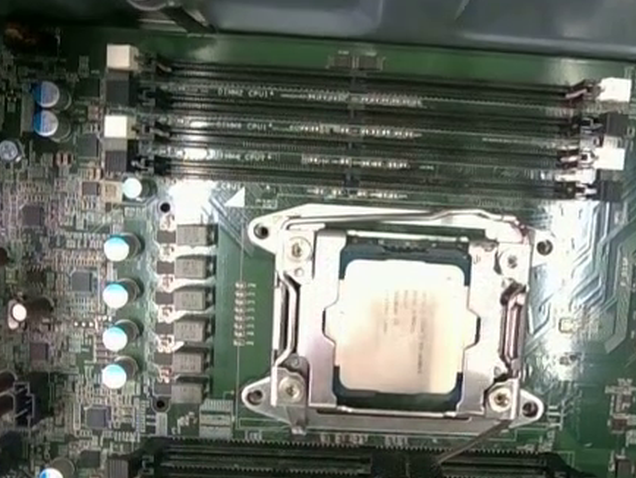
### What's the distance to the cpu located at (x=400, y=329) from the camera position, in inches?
7.4 in

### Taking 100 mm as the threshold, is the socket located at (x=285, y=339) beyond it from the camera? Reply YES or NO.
YES

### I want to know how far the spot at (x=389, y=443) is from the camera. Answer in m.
0.197 m

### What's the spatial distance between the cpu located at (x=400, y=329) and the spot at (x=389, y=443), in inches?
1.7 in

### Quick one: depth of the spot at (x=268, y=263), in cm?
19.6 cm

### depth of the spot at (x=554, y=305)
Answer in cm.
19.2 cm

